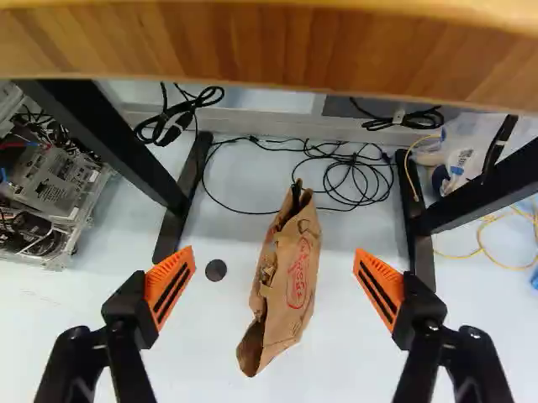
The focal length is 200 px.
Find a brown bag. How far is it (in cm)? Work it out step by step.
Location: (281, 301)
Opposite edges: (265, 365), (309, 188)
Span in pixels = sqrt((309 - 265)^2 + (365 - 188)^2) = 182 px
Physical span: about 35.4 cm
Distance from the camera = focal length * physical span / span in pixels = 200 * 35.4 / 182 = 38.9 cm
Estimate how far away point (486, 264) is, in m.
0.720
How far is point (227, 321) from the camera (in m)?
0.634
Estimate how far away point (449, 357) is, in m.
0.102
